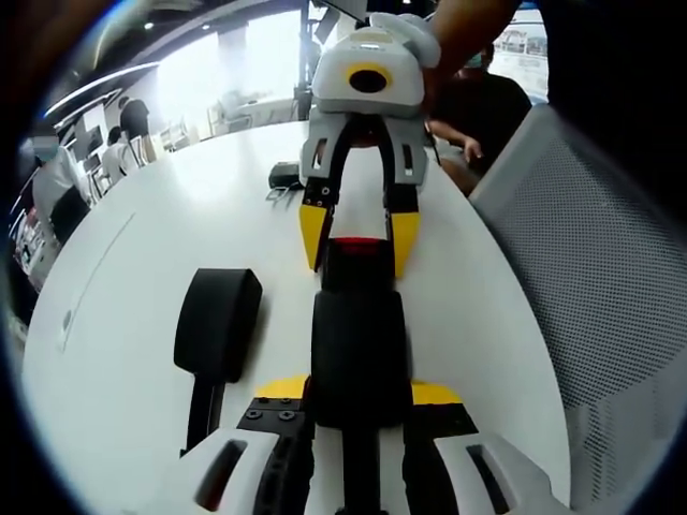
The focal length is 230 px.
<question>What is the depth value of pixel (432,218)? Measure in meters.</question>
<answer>Pixel (432,218) appears at a camera distance of 0.230 m.</answer>
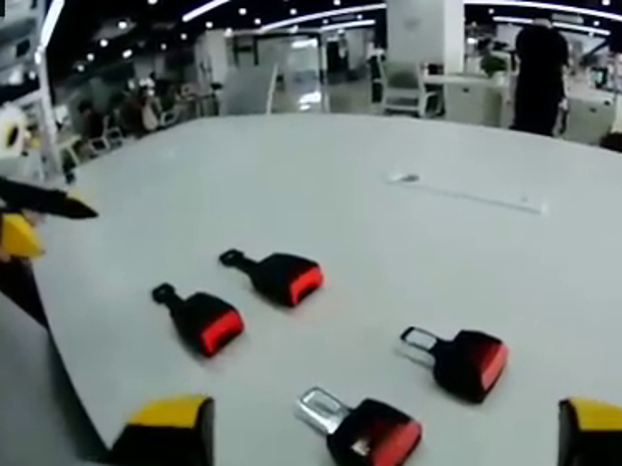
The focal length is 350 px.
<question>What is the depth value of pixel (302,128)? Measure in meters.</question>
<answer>Pixel (302,128) appears at a camera distance of 1.204 m.</answer>
